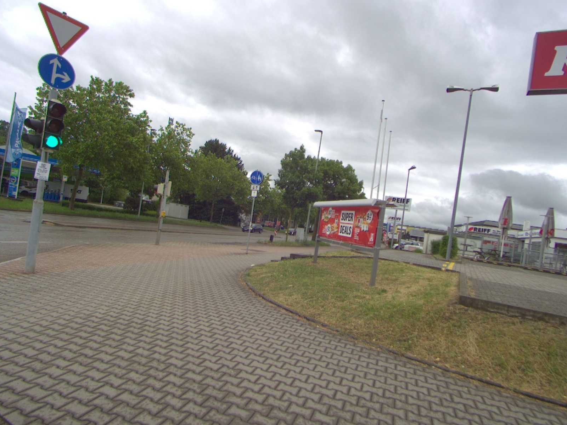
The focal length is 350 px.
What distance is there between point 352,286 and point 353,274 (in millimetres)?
1280

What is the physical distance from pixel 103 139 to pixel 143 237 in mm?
14182

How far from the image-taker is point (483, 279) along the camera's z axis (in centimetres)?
917

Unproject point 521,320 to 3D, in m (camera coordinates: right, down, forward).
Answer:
(3.17, 1.39, 4.76)

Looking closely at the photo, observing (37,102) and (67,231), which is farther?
(37,102)

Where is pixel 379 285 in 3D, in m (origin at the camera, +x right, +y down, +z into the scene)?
(1.95, 1.43, 7.20)

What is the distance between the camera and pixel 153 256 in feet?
34.3

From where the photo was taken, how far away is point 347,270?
8534 millimetres

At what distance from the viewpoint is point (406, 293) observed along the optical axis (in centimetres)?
648

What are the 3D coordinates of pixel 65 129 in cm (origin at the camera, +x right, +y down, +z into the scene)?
(-390, -142, 613)

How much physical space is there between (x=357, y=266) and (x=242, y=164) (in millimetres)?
65560

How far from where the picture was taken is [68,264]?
758 centimetres

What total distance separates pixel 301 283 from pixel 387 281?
76.3 inches

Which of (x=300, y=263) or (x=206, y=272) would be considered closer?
(x=206, y=272)

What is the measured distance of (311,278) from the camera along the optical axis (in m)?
7.60

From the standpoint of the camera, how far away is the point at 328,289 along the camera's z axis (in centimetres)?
660

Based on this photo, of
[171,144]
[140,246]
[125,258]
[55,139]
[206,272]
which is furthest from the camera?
[171,144]

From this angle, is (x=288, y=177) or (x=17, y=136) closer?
(x=288, y=177)

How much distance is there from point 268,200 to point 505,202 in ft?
167

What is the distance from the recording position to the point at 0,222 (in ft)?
54.1

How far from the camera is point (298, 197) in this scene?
2691 cm

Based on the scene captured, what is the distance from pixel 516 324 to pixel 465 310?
60cm

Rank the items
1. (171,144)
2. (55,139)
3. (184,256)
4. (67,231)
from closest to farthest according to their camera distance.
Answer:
1. (55,139)
2. (184,256)
3. (67,231)
4. (171,144)
